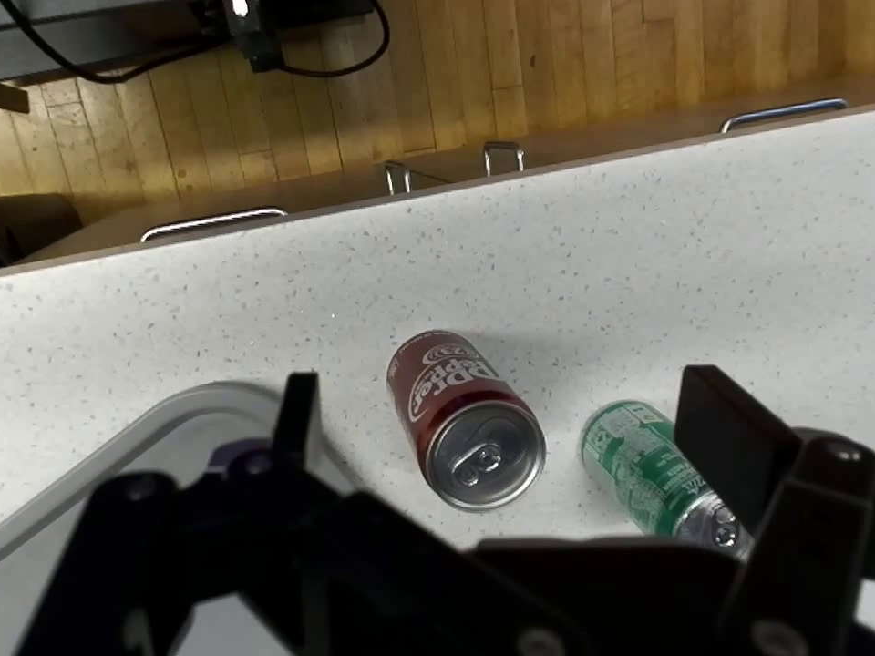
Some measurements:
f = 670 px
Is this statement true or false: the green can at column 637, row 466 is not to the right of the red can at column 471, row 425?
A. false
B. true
A
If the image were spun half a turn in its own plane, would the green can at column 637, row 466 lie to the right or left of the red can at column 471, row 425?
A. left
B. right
A
